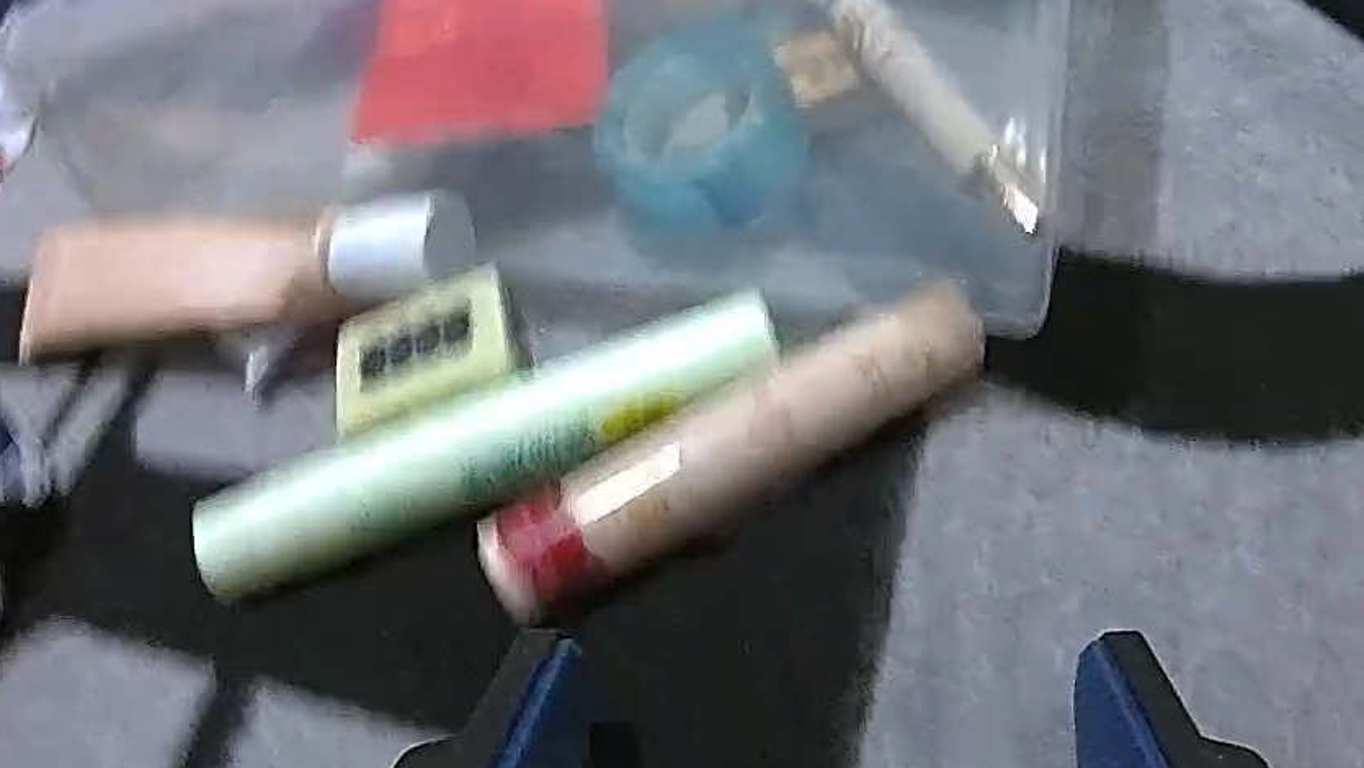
<question>Sweeping your eyes across the image from left to right, which do you reach first, the green tube near [484, 446] or the tan tube near [745, 446]?</question>
<answer>The green tube</answer>
<question>Suppose a half-photo thumbnail must include the peach tube near [188, 286]. Which half, left or right, should it show?</question>
<answer>Left</answer>
<question>Suppose the small box near [432, 340] gets flicked horizontally so it leaves the picture as soon as possible. Does it go left or right?</question>
<answer>Left</answer>
<question>Which way would you flick the tan tube near [745, 446], left or right from the camera's view, to widen its gap to the green tube near [484, 446]?</question>
<answer>Right</answer>
